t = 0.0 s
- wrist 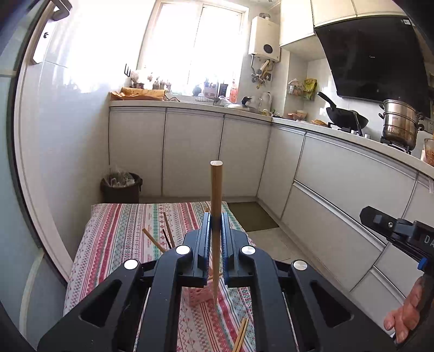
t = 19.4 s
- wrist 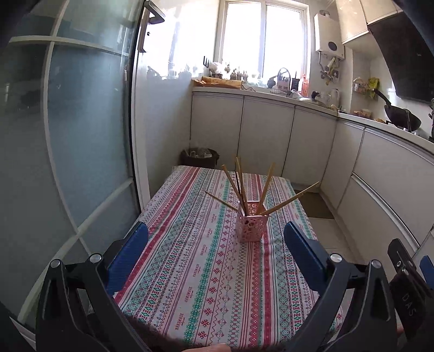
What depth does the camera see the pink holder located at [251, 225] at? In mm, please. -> ~424 mm
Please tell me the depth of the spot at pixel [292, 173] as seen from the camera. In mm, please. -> ~1307 mm
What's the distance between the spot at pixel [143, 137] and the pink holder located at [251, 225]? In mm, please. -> ~406 mm
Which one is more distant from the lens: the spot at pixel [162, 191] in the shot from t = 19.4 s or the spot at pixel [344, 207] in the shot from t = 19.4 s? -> the spot at pixel [344, 207] in the shot from t = 19.4 s
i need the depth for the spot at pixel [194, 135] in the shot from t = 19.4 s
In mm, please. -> ~1304 mm
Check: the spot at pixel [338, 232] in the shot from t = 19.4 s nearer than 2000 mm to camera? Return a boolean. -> true
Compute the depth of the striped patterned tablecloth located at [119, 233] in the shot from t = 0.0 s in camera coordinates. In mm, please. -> ~473 mm
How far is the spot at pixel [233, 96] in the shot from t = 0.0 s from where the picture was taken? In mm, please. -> ~1583 mm
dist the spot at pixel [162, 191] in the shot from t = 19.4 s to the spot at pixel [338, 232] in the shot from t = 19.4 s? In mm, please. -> ~1141 mm
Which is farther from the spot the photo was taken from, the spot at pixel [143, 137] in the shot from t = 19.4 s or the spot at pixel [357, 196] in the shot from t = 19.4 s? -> the spot at pixel [357, 196] in the shot from t = 19.4 s
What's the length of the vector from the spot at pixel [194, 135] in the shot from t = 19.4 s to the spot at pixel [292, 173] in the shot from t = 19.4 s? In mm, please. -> ~871 mm
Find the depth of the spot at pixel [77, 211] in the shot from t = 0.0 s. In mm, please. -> ~536 mm
